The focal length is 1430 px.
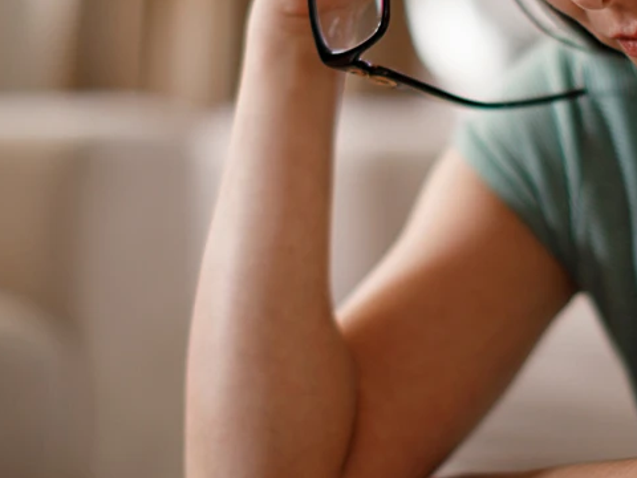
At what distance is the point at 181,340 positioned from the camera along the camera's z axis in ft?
7.67

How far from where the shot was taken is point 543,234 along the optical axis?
1066 millimetres

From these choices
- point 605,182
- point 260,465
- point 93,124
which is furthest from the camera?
point 93,124

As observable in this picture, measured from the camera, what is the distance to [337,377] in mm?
943

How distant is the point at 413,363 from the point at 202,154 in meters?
1.45

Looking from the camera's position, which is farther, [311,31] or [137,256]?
[137,256]

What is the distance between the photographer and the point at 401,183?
1.78 m

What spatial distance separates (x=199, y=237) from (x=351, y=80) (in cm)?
78

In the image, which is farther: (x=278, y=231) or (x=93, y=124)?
(x=93, y=124)

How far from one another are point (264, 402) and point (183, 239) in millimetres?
1440

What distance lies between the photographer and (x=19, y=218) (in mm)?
2174

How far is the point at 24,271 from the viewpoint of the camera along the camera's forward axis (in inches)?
85.8

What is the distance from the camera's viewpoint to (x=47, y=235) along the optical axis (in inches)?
85.4

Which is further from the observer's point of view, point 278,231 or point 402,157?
point 402,157

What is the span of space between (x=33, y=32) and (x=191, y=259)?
1.62 metres

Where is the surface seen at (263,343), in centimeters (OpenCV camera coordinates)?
(-3, 7, 93)

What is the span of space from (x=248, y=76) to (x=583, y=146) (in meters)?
0.26

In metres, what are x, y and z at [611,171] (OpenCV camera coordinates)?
(0.22, -0.05, 1.07)

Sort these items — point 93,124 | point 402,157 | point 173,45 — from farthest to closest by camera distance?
point 173,45 → point 93,124 → point 402,157

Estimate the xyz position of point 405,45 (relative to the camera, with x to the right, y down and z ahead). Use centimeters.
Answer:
(17, -39, 283)

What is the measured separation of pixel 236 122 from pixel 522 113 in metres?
0.23

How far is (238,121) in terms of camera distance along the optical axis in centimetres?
101

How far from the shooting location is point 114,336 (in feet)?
7.36
